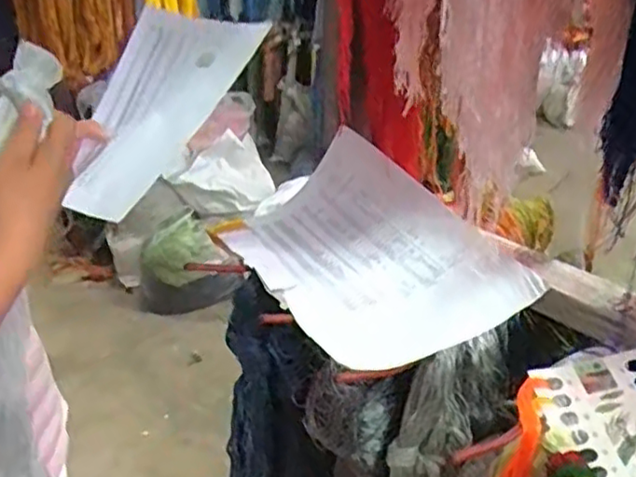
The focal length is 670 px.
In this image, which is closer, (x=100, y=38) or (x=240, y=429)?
(x=240, y=429)

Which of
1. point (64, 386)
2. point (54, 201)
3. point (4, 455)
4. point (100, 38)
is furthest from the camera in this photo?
point (100, 38)

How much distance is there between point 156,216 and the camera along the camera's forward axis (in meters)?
2.432

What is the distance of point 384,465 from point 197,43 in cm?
53.7

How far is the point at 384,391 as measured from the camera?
0.611 metres

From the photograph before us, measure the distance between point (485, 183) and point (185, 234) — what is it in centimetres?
190.9

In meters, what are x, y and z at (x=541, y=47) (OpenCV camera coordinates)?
(0.163, -0.139, 0.489)

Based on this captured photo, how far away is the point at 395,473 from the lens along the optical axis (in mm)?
608

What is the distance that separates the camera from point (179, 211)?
2394mm

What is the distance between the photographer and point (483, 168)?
54.5 cm

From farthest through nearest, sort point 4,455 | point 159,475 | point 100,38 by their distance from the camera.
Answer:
point 100,38 > point 159,475 > point 4,455

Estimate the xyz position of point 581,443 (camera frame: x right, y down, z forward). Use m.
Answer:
(0.183, 0.142, 0.466)

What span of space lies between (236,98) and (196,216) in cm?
51.4

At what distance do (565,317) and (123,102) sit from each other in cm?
54.6

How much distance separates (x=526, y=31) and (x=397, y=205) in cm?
22.9

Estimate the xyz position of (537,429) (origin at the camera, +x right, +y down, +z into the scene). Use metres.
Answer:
(0.156, 0.136, 0.476)

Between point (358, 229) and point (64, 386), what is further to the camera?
point (64, 386)

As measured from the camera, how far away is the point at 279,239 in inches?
26.99

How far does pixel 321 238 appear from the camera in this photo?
71.0cm

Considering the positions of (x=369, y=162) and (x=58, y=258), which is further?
(x=58, y=258)

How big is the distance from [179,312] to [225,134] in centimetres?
70.1

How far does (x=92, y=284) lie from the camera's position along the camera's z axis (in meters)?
2.650

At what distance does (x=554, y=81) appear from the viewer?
504 mm
